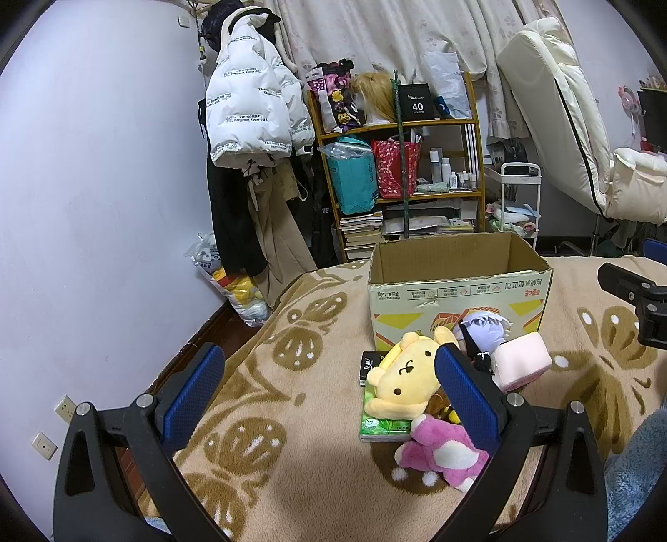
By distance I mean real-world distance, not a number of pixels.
distance from the spot at <290, 320> to the spot at <473, 264>: 35.0 cm
the spot at <389, 126> ↔ the spot at <453, 431> distance: 104.3 cm
the spot at <453, 431> observed depth: 17.5 cm
viewer distance to the spot at <473, 264>: 38.5 cm
distant one of the spot at <503, 137>, the spot at <290, 320>: the spot at <503, 137>
the spot at <389, 126>-the spot at <494, 323> closer to camera: the spot at <494, 323>
